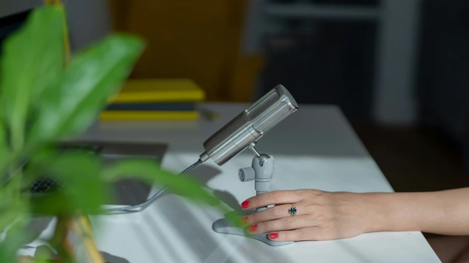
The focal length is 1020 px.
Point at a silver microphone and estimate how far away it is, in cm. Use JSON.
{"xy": [249, 126], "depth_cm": 136.9}
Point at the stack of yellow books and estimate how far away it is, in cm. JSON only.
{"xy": [155, 100], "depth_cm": 203.0}
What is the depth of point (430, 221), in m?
1.431
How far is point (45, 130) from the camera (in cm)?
85.8
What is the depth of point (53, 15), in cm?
87.4
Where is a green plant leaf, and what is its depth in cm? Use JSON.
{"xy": [30, 66], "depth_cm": 86.8}
